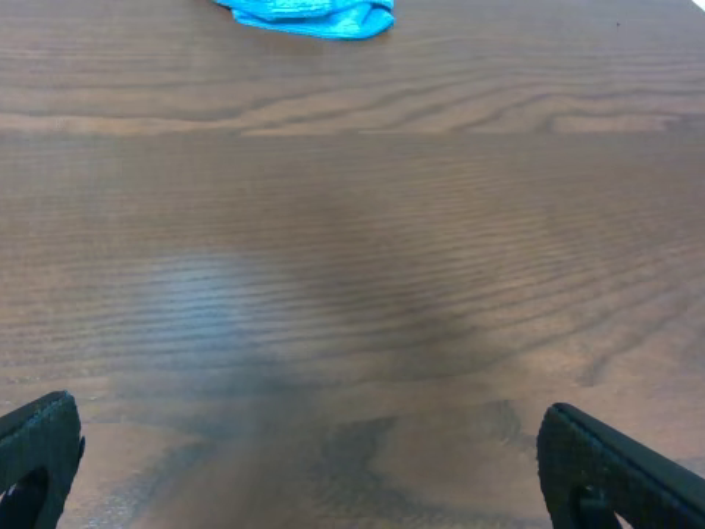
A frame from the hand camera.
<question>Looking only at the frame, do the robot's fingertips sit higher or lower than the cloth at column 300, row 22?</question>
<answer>lower</answer>
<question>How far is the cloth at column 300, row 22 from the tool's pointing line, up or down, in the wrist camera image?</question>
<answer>9 cm up</answer>
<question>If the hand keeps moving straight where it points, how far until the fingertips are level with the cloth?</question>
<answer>33 cm</answer>
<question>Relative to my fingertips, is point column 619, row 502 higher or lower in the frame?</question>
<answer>lower</answer>
